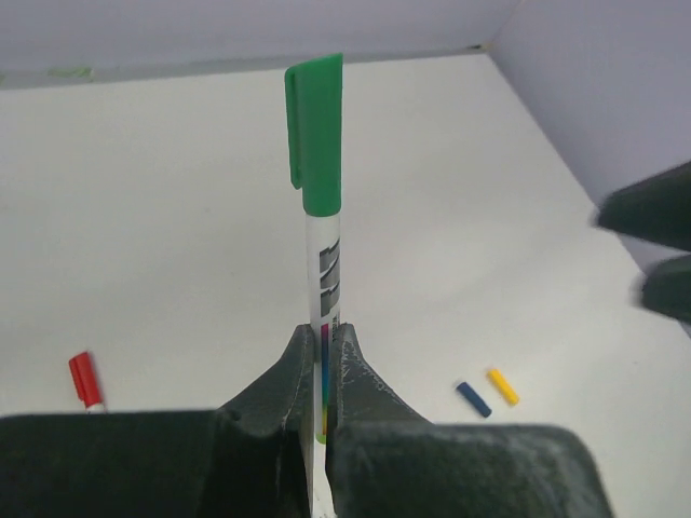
Query: distance camera the spot at (503, 371)
Report lengths in mm.
Result: 458
Query: Find the distance between the spot at (45, 123) and the camera. Report lengths in mm.
Result: 389
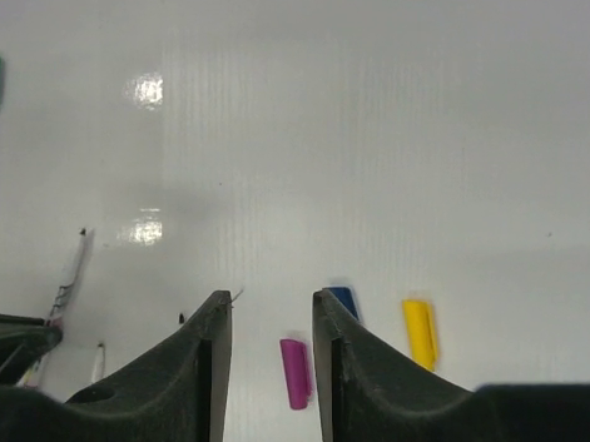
Query: distance camera the spot at (446, 139)
Report lengths in mm.
Result: 268
Query: Find the distance between the spot at (430, 36) and the camera. Report lengths in mm.
Result: 270
